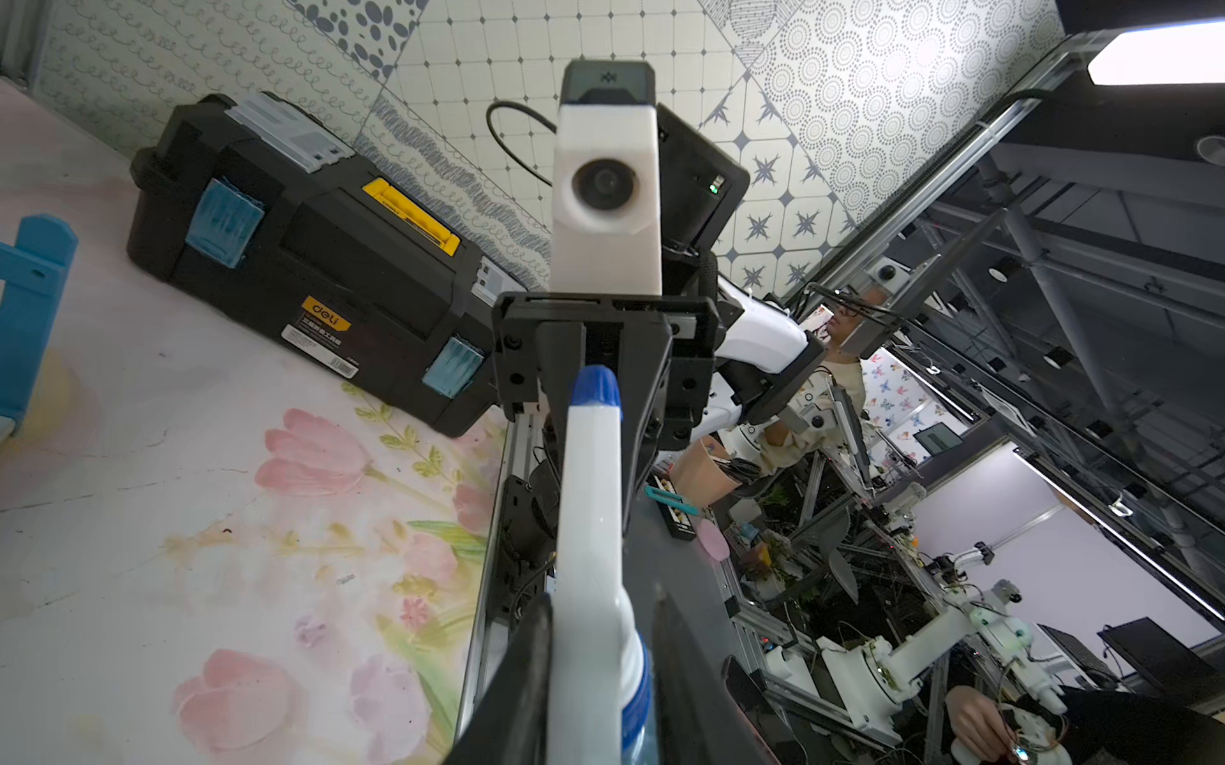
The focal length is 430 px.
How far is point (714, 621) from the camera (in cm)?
75.4
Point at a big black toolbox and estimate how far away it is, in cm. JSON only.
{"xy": [274, 224], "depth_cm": 43.2}
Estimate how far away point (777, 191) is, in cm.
67.3
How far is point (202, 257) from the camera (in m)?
0.441
